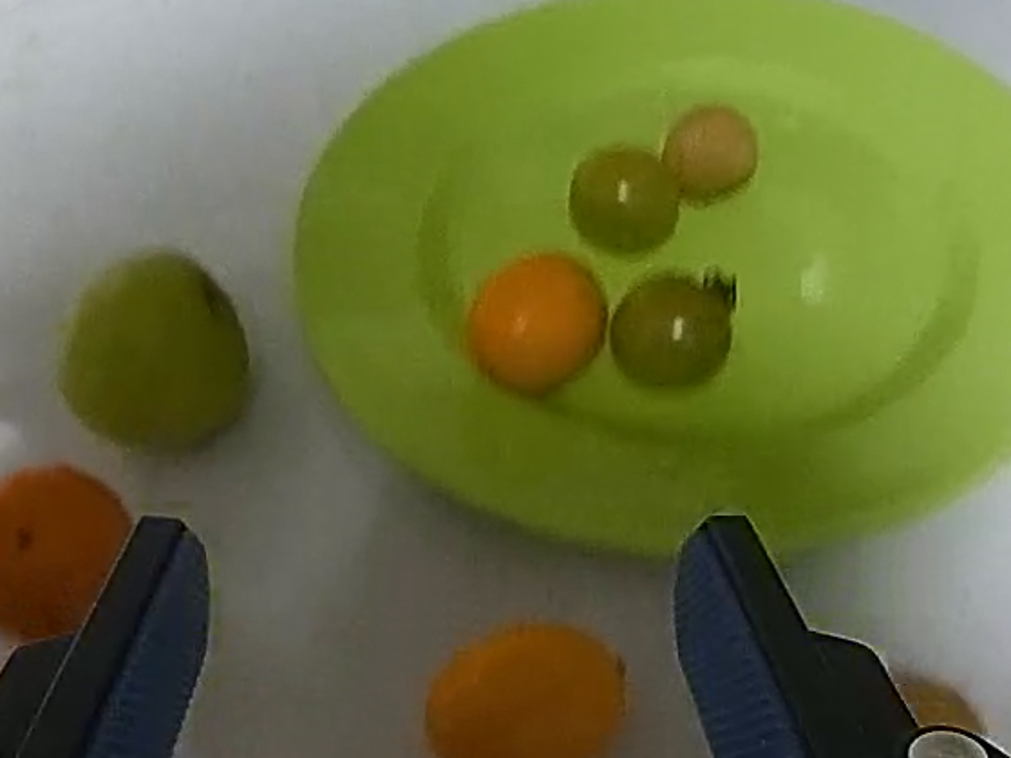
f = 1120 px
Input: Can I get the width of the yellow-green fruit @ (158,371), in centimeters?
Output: 4.5
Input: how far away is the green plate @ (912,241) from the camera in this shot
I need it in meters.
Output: 0.287
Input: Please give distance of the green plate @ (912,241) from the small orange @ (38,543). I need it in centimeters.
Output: 23.3
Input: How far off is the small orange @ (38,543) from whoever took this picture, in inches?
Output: 8.6
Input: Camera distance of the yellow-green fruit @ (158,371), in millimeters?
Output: 251
